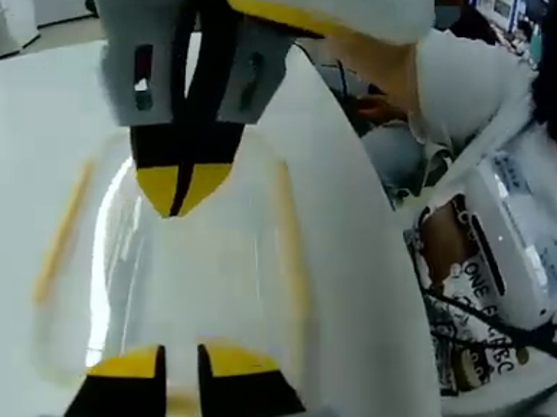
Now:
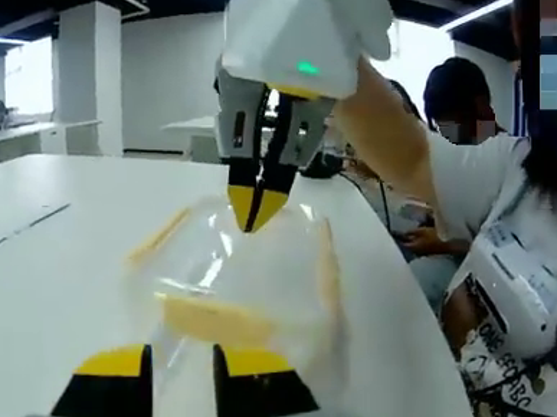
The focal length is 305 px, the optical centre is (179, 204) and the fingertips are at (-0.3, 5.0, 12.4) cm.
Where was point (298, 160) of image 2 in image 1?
[246, 111]
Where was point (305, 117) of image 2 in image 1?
[259, 46]
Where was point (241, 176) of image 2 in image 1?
[155, 154]
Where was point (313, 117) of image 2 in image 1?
[272, 47]
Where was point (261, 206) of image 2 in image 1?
[191, 185]
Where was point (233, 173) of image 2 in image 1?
[142, 150]
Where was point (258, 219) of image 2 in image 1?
[188, 200]
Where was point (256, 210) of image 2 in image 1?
[184, 192]
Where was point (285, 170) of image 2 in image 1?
[227, 128]
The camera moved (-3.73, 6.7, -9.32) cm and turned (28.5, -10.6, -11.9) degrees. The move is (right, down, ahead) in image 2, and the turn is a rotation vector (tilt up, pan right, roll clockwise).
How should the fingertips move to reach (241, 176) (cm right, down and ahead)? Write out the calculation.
Same point in image 1: (155, 154)
Lens distortion: small
With the camera's turn undone = (155, 154) rotated by (-28.5, 10.6, 11.9) degrees = (207, 312)
Parallax in y = 312 - 176 = 136 px
Pixels from centre = 312 - 204 = 108 px
Depth = (focal length × move down - pixels from centre × move ahead) / parallax = (305 × 6.7 - 108 × (-9.32)) / 136 = (2043.5 - (-1006.56)) / 136 = 3050.06 / 136 = 22.4 cm
Right of the camera = (x - centre x) × depth / focal length = (241 - 179) × 22.4 / 305 = 4.6 cm
Down from the camera = (y - centre y) × depth / focal length = (176 - 204) × 22.4 / 305 = -2.1 cm
Offset = (right, down, depth) - fingertips = (4.6, -2.1, 22.4) - (-0.3, 5.0, 12.4) = (4.9, -7.1, 10.0) cm
Is that point where the fingertips would close? no
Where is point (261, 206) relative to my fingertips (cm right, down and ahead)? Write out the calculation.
Same point in image 1: (191, 185)
Lens distortion: small
With the camera's turn undone = (191, 185) rotated by (-28.5, 10.6, 11.9) degrees = (240, 357)
Parallax in y = 357 - 206 = 151 px
Pixels from centre = 357 - 204 = 153 px
Depth = (focal length × move down - pixels from centre × move ahead) / parallax = (305 × 6.7 - 153 × (-9.32)) / 151 = (2043.5 - (-1425.96)) / 151 = 3469.46 / 151 = 23.0 cm
Right of the camera = (x - centre x) × depth / focal length = (261 - 179) × 23.0 / 305 = 6.2 cm
Down from the camera = (y - centre y) × depth / focal length = (206 - 204) × 23.0 / 305 = 0.2 cm
Offset = (right, down, depth) - fingertips = (6.2, 0.2, 23.0) - (-0.3, 5.0, 12.4) = (6.5, -4.8, 10.6) cm
Is that point where the fingertips would close? no
